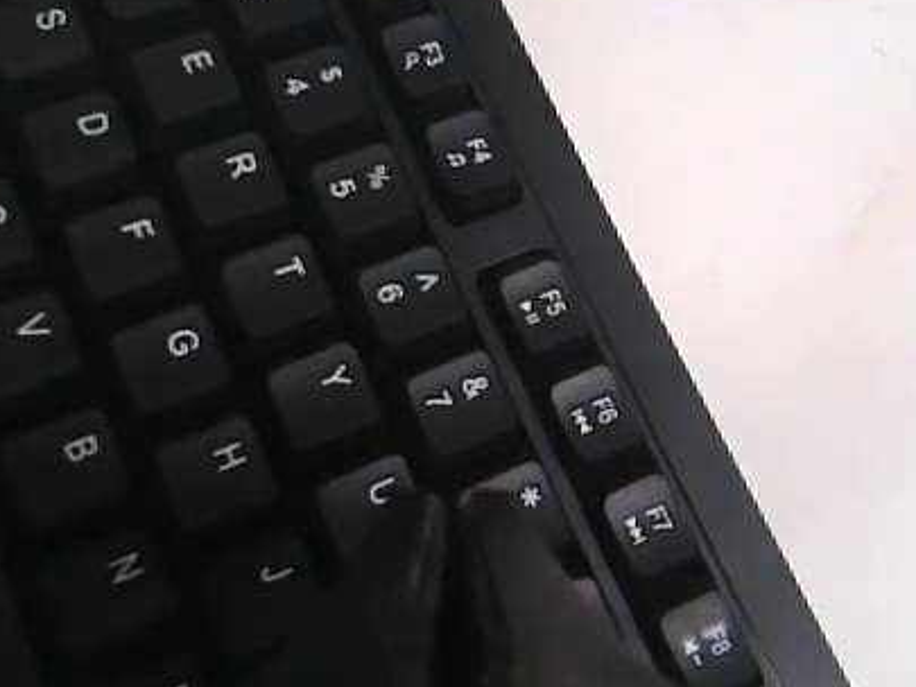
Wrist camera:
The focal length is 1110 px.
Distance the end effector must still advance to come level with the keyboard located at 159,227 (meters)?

0.064m

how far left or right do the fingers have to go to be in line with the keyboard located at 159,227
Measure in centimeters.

Left 4.3cm

